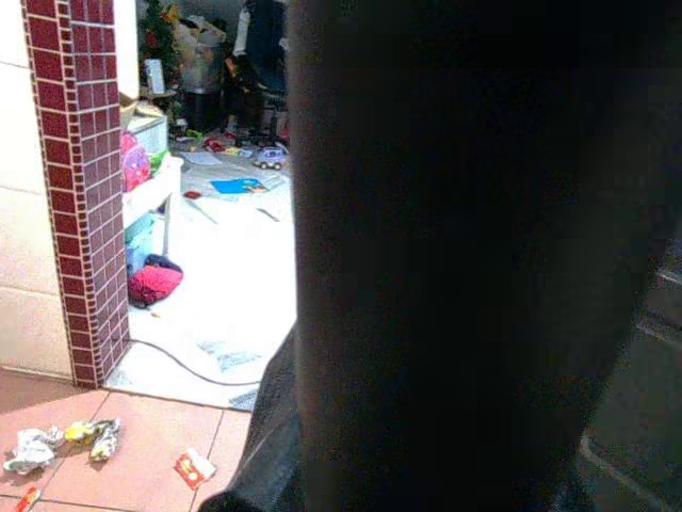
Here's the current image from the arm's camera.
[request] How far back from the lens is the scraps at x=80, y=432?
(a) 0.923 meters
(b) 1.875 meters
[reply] (a)
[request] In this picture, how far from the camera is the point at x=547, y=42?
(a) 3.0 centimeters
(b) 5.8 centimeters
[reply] (b)
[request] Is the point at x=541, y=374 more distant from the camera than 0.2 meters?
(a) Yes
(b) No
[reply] (b)
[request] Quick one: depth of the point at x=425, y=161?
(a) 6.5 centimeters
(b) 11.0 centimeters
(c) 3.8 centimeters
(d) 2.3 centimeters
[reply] (a)
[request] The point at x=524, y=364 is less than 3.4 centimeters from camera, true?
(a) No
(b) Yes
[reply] (a)
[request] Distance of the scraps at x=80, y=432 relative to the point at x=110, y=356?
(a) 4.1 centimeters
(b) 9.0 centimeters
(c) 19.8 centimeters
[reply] (c)
